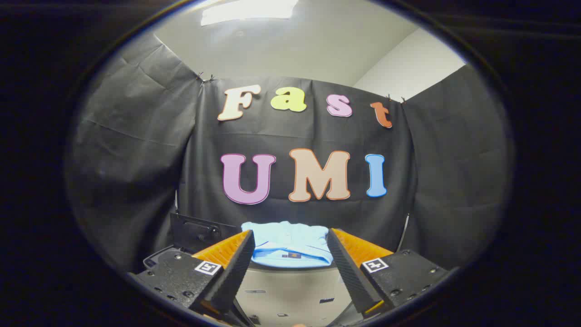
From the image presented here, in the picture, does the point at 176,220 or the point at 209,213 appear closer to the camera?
the point at 176,220

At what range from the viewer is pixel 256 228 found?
0.395 metres

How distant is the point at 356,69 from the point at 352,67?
0.075 m

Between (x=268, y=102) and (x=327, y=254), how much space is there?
90.9cm

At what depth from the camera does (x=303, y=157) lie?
717 mm

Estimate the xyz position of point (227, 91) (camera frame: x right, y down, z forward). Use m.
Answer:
(-0.462, -0.610, 0.814)

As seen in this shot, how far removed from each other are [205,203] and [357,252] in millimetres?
745

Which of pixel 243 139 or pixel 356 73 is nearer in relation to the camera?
pixel 243 139

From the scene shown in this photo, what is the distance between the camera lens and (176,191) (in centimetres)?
59.3

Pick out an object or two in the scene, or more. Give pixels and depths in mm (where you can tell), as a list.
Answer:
- bench [290, 283]
- raised black panel [199, 234]: 433 mm

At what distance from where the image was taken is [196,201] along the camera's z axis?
2.047ft

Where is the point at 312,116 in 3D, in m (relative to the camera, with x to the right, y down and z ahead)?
(0.105, -0.354, 0.814)

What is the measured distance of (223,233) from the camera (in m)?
0.458

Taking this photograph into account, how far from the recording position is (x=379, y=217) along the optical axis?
0.684m

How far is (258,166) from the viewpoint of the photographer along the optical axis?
698 millimetres

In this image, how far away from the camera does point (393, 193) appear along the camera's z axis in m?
0.717

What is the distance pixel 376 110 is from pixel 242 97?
93.3 cm

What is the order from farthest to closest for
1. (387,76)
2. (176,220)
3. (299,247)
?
1. (387,76)
2. (176,220)
3. (299,247)
